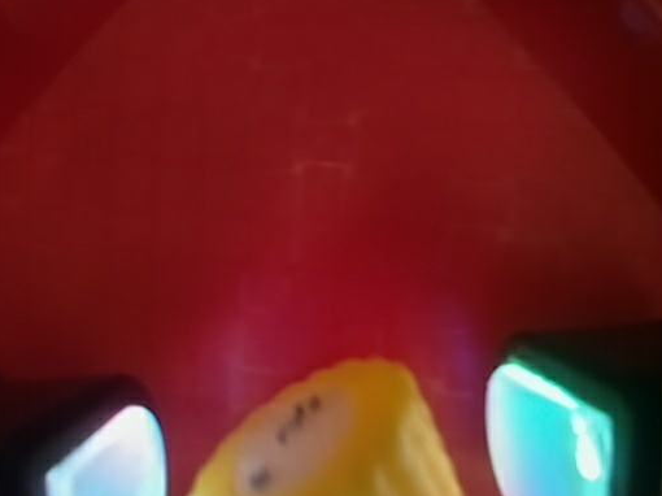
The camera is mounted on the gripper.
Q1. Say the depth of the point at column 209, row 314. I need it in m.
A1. That's 0.085m.

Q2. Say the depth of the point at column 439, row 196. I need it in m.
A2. That's 0.080m.

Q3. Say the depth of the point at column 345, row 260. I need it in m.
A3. That's 0.082m.

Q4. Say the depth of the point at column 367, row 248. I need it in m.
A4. That's 0.082m.

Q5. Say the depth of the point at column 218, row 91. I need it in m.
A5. That's 0.081m.

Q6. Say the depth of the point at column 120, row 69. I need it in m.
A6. That's 0.080m.

